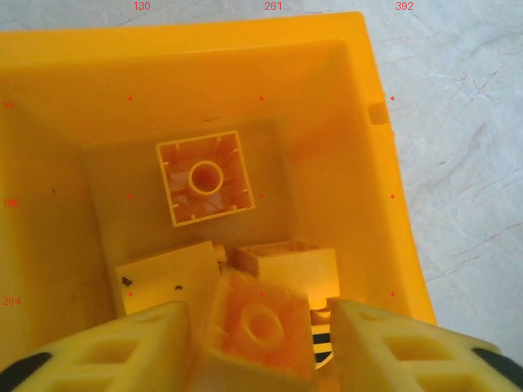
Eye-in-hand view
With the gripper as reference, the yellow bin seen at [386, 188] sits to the right.
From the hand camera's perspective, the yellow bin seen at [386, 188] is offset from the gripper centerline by 2.8 centimetres up.
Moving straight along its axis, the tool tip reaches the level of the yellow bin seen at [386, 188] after 2.9 centimetres.
